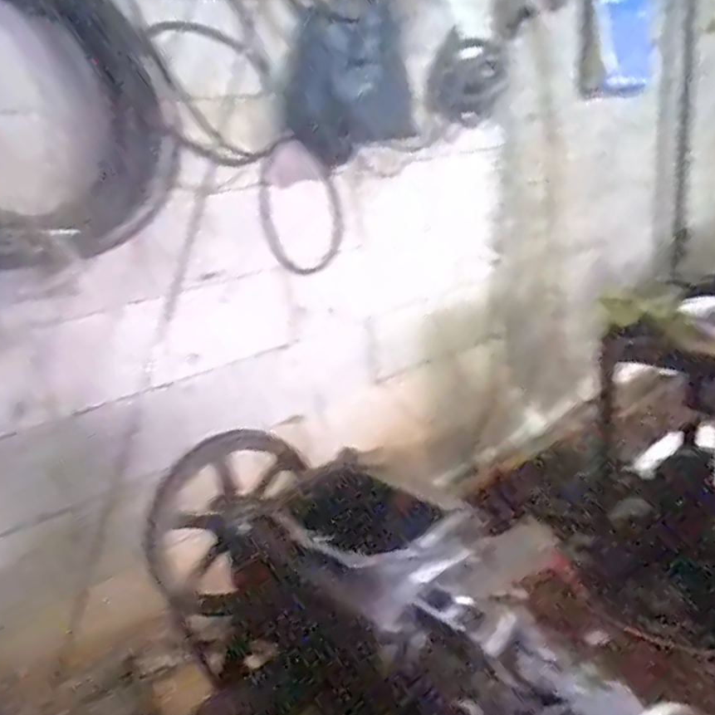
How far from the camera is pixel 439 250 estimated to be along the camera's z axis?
6.468 ft

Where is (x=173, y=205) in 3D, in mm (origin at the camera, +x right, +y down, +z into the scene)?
(-364, -300, 1289)

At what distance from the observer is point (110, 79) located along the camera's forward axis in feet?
4.23

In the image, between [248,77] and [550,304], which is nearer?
[248,77]

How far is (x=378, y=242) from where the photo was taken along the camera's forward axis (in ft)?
5.85

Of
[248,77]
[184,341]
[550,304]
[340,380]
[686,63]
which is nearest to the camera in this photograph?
[248,77]

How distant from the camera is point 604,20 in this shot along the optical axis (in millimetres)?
2065

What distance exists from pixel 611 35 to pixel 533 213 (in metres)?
0.68

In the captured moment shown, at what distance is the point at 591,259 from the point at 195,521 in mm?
1966

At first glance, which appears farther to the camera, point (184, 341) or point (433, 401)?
point (433, 401)

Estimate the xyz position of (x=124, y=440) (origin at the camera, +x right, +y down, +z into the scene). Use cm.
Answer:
(-46.4, 16.6, 130.5)

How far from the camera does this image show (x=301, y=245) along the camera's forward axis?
1614 mm

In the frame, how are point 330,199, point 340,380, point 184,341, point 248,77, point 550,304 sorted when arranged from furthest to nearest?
point 550,304 → point 340,380 → point 330,199 → point 184,341 → point 248,77

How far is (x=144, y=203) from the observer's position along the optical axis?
126.2 cm

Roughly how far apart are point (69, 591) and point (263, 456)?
0.90 meters

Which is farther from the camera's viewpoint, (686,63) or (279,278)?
(686,63)

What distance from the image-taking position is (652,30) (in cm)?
226.4

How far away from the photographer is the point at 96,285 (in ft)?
4.25

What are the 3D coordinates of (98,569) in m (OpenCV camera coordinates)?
(-0.576, 0.471, 1.454)

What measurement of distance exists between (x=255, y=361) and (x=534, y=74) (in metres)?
1.11

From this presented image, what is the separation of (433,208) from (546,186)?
384 mm

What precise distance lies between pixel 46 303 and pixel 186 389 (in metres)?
0.37

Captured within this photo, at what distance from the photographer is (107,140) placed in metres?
1.50
